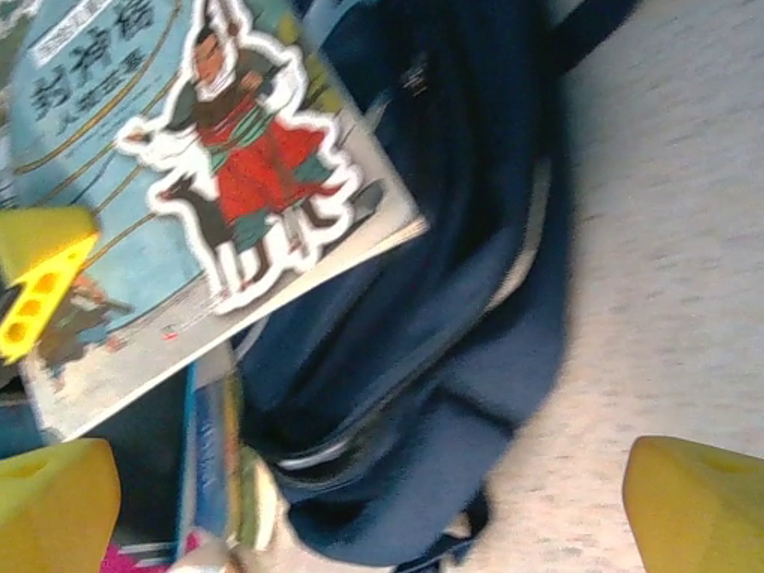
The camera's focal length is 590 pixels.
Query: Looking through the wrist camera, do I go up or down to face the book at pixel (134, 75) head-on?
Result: up
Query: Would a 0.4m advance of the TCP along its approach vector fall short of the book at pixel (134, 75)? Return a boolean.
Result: false
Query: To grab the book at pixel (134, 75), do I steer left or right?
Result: left
